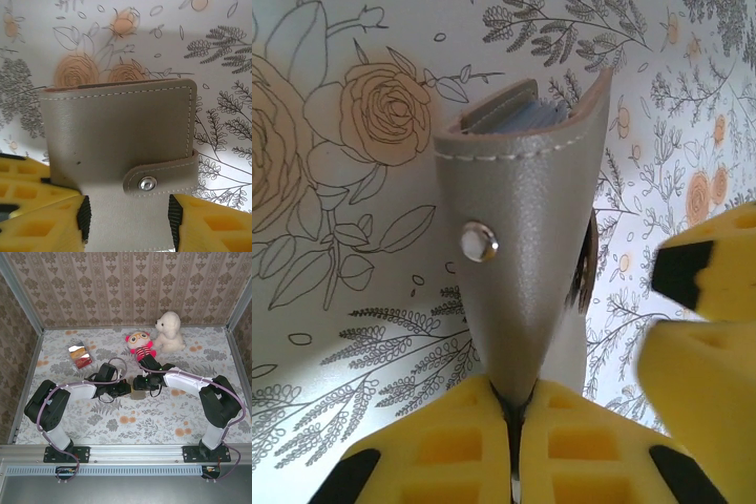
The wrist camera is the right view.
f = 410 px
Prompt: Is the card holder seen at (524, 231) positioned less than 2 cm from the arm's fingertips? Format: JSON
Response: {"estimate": false}

